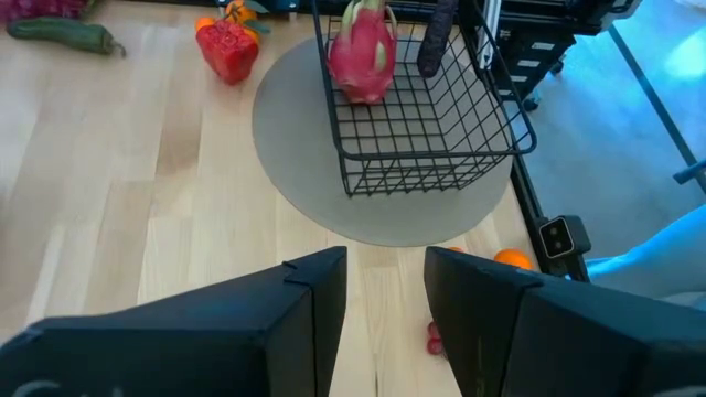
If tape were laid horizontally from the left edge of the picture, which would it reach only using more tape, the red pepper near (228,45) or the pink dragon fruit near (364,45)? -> the pink dragon fruit
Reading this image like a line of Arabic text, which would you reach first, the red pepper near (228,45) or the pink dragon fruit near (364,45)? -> the pink dragon fruit
